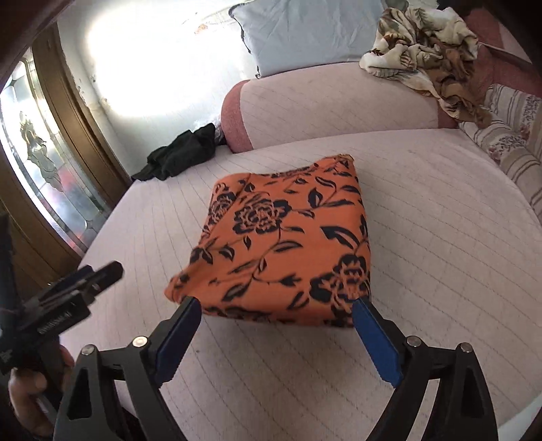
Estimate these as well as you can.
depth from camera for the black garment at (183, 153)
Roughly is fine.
0.63 metres
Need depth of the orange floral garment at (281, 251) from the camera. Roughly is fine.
0.24 metres
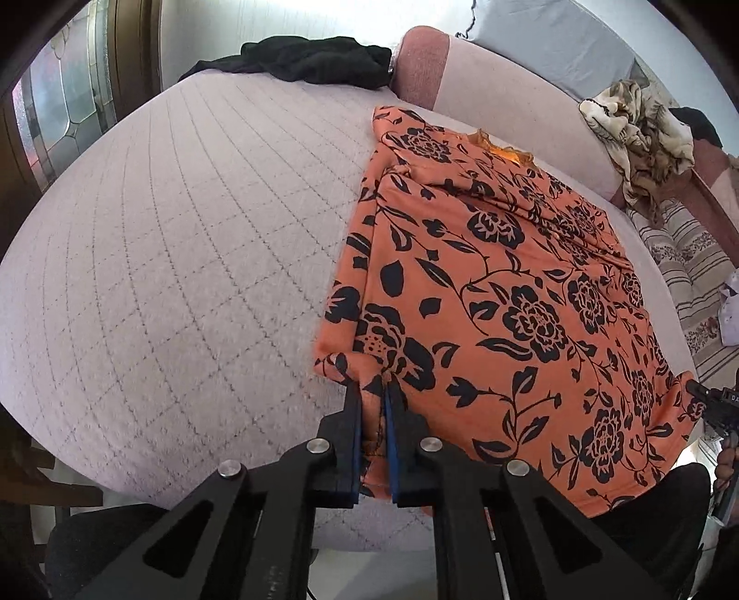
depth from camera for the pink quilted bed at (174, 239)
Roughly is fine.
0.17 metres
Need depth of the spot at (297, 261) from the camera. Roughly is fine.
0.19 metres
